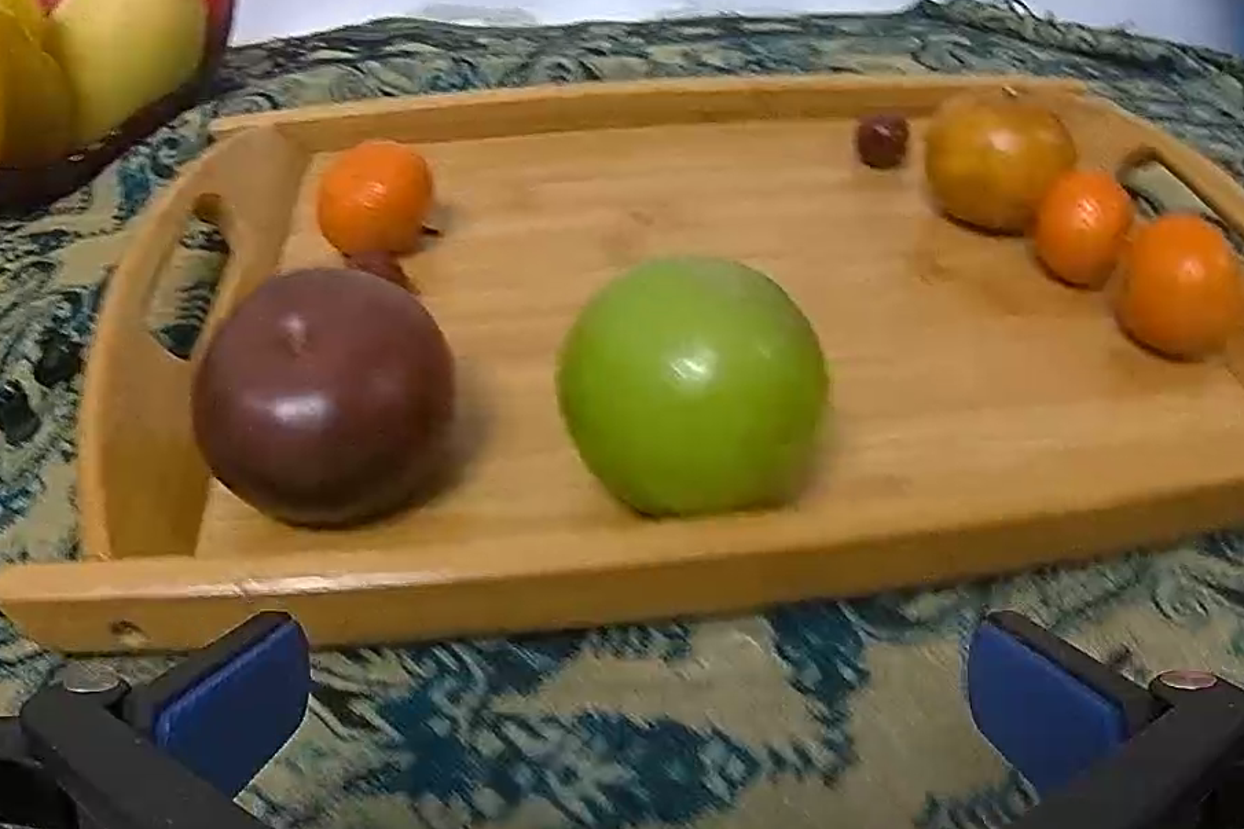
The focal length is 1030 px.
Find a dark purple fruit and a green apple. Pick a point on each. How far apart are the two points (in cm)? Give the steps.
Dark purple fruit: at (322, 395), depth ≈ 21.9 cm
Green apple: at (690, 384), depth ≈ 20.9 cm
Offset across the image ≈ 8.0 cm
Depth offset = 21.9 - 20.9 = 1.0 cm
Straight-line distance = sqrt(offset across the image^2 + depth offset^2) = sqrt(8.0^2 + 1.0^2) = 8.1 cm
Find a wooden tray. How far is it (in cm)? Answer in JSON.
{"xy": [995, 451], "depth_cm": 26.1}
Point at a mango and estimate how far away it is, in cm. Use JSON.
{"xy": [128, 33], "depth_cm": 40.5}
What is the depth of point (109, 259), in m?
0.345
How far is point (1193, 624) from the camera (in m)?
0.223
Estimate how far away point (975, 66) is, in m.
0.532
